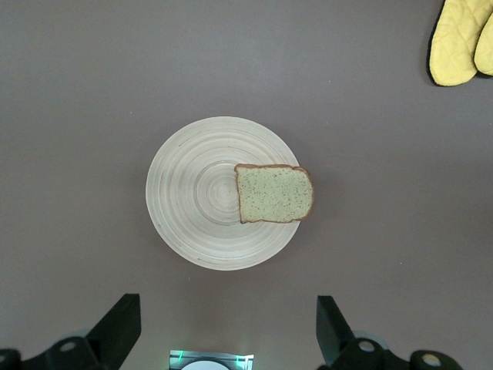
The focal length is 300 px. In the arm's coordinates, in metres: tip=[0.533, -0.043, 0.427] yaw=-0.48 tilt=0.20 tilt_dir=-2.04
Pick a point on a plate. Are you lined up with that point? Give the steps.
Plate: at (192, 193)
Going straight down, the gripper lands at: (242, 158)
Offset right in the image: about -0.098 m
Offset up in the image: about -0.066 m
Image right, in the arm's axes = (cos(yaw), sin(yaw)) = (cos(-0.48), sin(-0.48)) = (0.887, -0.462)
Image up, in the arm's axes = (-sin(yaw), cos(yaw)) = (0.462, 0.887)
Move = offset right * image right + offset up * image up = -0.098 * (0.887, -0.462) + (-0.066) * (0.462, 0.887) = (-0.117, -0.013) m
Target = tip + move = (0.533, -0.043) + (-0.117, -0.013) = (0.416, -0.056) m
Length of the move = sqrt((-0.117)^2 + (-0.013)^2) = 0.118 m
Lined up (within 0.02 m)? 0.118 >= 0.02, so no
